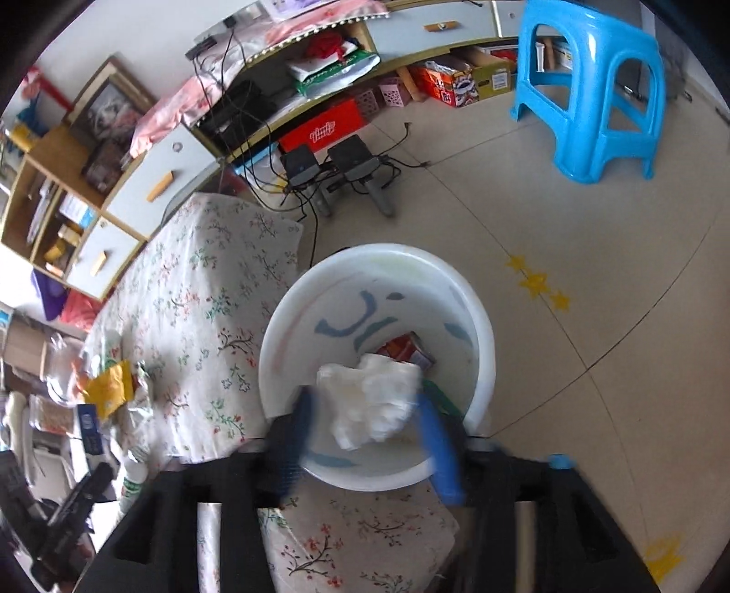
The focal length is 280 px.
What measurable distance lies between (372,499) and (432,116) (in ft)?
3.208

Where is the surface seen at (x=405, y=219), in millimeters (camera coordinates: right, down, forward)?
(88, -228, 599)

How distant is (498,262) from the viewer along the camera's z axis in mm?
495

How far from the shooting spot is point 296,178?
0.625 m

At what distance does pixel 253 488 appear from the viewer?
61 millimetres

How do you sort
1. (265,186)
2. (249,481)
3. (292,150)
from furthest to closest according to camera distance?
(265,186) > (292,150) > (249,481)

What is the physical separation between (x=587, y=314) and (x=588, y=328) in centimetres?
2.8

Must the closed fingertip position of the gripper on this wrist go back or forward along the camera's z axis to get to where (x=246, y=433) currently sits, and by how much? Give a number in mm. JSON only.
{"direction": "forward", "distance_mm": 64}

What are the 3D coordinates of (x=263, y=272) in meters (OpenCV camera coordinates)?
(-0.152, -0.072, 0.392)

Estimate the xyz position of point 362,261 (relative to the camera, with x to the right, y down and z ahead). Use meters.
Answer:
(-0.004, -0.051, 0.233)

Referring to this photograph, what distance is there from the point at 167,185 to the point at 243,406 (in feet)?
2.515

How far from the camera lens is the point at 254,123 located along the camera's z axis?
595mm

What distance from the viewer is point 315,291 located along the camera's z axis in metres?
0.247

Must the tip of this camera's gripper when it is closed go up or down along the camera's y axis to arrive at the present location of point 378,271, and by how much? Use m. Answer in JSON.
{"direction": "up", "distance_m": 0.080}

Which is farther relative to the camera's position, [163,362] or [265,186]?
[265,186]

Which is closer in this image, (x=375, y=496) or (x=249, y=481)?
(x=249, y=481)

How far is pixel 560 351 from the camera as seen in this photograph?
0.406 meters

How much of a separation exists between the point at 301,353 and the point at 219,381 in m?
0.084

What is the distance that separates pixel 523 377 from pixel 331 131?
34.46 inches

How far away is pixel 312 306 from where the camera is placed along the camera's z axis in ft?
0.847

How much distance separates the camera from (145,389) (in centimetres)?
24.7

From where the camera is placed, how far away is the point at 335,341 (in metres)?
0.314

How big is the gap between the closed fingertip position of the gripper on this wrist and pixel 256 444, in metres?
0.061

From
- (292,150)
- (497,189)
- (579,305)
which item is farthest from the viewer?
(292,150)

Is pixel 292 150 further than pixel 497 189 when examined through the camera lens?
Yes

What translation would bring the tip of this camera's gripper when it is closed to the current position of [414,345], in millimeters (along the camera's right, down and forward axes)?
(54, -8, 193)

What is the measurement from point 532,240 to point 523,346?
8.82 inches
